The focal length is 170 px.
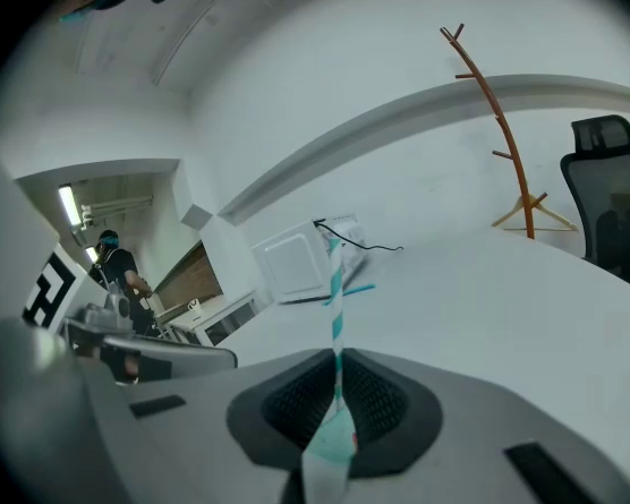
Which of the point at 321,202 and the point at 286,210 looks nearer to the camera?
the point at 321,202

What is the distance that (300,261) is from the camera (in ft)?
1.76

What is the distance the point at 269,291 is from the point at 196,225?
3.307ft

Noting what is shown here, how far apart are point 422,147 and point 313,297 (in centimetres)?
93.9

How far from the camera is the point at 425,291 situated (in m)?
0.34

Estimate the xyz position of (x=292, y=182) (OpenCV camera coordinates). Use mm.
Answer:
(-162, -491, 1183)

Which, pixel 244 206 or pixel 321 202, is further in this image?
pixel 244 206

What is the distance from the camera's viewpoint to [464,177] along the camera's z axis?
666mm

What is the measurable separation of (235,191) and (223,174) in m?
0.21

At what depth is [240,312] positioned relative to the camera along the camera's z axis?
166.2cm

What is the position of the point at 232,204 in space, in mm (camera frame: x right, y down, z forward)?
(-704, -409, 1396)

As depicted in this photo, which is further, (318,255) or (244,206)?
(244,206)

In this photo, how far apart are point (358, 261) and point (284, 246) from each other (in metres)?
0.32

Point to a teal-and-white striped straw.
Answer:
(334, 282)

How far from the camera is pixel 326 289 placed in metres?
0.53

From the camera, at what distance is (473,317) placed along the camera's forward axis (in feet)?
0.65

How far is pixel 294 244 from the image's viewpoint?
532 millimetres

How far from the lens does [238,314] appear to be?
1.70m
